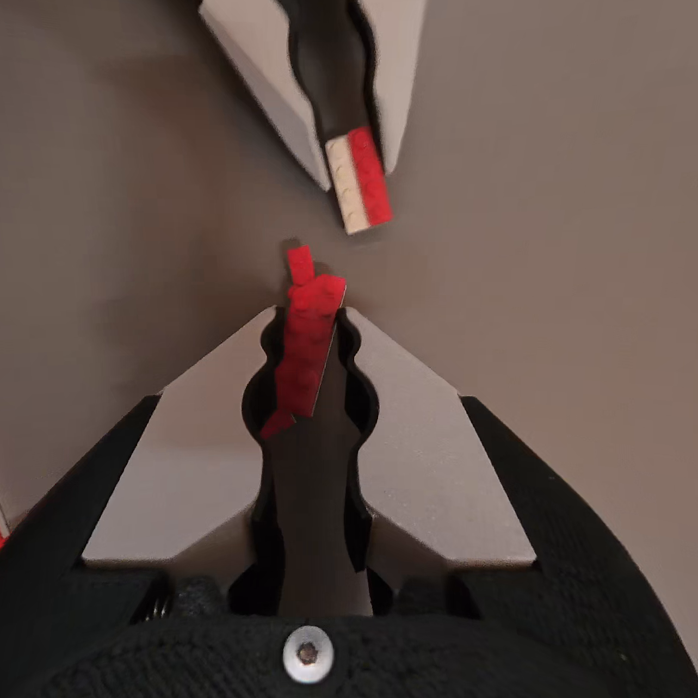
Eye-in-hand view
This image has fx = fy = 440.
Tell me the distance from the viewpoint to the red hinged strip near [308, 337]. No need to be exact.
around 15 cm

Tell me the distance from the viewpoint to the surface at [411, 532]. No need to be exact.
around 7 cm

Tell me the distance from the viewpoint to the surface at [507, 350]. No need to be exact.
around 16 cm

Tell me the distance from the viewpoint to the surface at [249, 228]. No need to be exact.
around 17 cm

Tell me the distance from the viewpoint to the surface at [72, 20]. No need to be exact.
around 18 cm

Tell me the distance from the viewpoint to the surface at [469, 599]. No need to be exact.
around 6 cm

